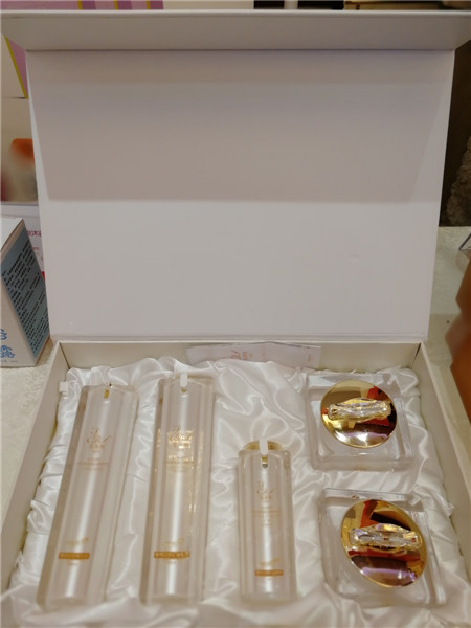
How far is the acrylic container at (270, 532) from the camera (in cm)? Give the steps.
Opposite edges: (263, 441), (268, 602)
Physical span ≈ 11.7 cm
Span in pixels = √((268 - 263)² + (602 - 441)²) = 161 px
Focal length ≈ 490 px
Distance from the camera = focal length × physical span / span in pixels = 490 × 11.7 / 161 = 35.6 cm
